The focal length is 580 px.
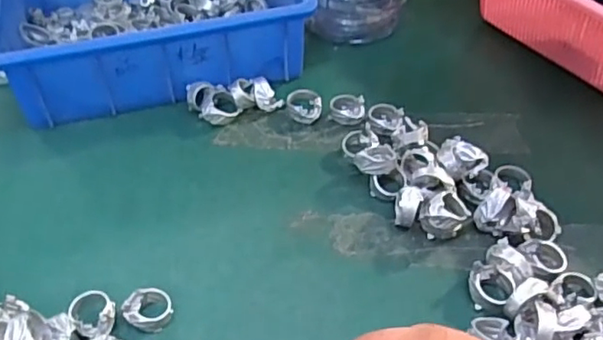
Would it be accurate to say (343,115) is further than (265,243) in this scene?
Yes

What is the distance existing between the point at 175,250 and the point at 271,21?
0.186 metres

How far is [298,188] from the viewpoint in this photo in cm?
40.6

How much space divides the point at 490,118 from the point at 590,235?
0.121 m

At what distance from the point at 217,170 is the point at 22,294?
0.485 ft

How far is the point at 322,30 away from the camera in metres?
0.527

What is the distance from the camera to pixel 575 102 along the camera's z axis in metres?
0.461

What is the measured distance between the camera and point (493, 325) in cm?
32.7

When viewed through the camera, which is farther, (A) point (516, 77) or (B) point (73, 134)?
(A) point (516, 77)

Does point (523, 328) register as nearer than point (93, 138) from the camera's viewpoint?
Yes

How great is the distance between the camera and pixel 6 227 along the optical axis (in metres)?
0.386

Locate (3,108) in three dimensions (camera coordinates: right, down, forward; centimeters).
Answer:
(-24.0, -5.0, 46.8)

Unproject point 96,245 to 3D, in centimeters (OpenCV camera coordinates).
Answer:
(-13.3, 4.9, 37.5)

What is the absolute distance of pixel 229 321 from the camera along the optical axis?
338 mm

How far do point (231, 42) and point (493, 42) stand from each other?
0.798 ft

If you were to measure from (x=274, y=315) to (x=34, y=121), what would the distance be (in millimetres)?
244

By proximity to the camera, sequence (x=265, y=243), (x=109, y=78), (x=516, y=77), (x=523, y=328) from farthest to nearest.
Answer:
(x=516, y=77) > (x=109, y=78) > (x=265, y=243) > (x=523, y=328)

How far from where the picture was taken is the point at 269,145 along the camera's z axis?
43.5 centimetres

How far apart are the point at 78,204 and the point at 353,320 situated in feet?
0.671

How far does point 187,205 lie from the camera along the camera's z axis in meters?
0.395

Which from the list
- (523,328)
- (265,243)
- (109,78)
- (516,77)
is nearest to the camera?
(523,328)

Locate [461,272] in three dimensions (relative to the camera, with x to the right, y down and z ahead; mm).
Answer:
(98, 63, 356)

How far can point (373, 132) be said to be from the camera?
1.420 ft
